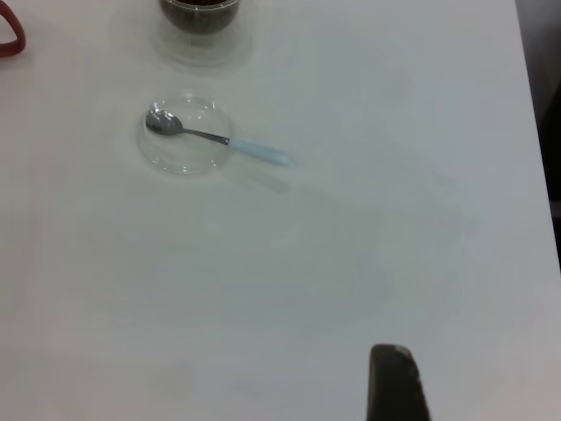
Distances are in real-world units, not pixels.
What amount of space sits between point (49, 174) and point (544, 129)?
799mm

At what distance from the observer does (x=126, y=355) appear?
452mm

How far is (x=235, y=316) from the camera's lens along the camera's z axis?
0.477 meters

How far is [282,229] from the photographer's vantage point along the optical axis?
52.1 centimetres

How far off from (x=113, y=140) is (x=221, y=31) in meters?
0.167

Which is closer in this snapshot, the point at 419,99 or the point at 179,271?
the point at 179,271

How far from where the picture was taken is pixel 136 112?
56.2cm

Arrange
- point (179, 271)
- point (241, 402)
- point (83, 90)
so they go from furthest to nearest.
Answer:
point (83, 90) → point (179, 271) → point (241, 402)

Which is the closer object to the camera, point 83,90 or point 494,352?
point 494,352

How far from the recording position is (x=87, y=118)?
1.809 ft

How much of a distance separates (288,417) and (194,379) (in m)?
0.074

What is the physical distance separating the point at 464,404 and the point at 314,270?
15.2cm

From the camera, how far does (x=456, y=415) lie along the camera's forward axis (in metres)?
0.459

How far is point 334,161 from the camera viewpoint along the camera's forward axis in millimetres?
561

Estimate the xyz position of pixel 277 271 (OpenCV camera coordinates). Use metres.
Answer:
(-0.002, 0.050, 0.500)

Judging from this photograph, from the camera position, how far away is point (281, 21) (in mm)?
641

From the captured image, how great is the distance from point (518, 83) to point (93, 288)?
46.1 cm

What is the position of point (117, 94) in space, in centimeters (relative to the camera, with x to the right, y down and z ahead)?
(-14.9, -10.6, 56.9)

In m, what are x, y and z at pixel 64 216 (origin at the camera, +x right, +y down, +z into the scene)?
(-0.176, 0.005, 0.502)

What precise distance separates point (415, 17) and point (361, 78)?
0.371ft

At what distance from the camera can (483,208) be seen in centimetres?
55.4

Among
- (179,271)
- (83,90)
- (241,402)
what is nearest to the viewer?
(241,402)

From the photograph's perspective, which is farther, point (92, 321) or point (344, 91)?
point (344, 91)
